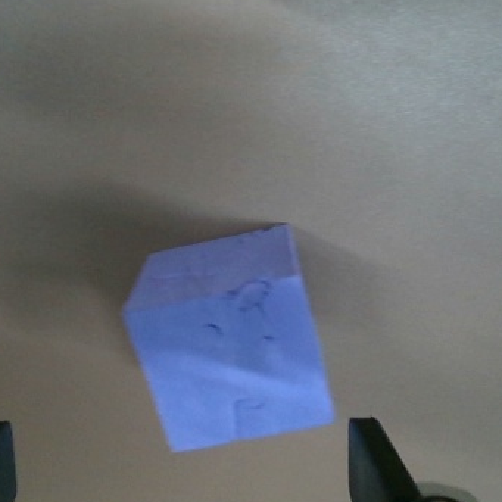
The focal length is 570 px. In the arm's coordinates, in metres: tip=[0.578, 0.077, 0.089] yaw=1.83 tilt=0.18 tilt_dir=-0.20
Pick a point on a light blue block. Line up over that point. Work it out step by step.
Light blue block: at (218, 315)
Going straight down, the gripper lands at: (195, 363)
Offset right in the image ≈ 0.008 m
Offset up in the image ≈ 0.019 m
Image right, in the arm's axes = (cos(yaw), sin(yaw)) = (cos(1.83), sin(1.83)) = (-0.256, 0.967)
Image up, in the arm's axes = (-sin(yaw), cos(yaw)) = (-0.967, -0.256)
Move = offset right * image right + offset up * image up = 0.008 * (-0.256, 0.967) + 0.019 * (-0.967, -0.256) = (-0.020, 0.003) m
Goal = tip + move = (0.578, 0.077) + (-0.020, 0.003) = (0.558, 0.080) m
Distance to move = sqrt((-0.020)^2 + 0.003^2) = 0.02022 m
Lined up already (within 0.02 m)? 0.02022 >= 0.02, so no
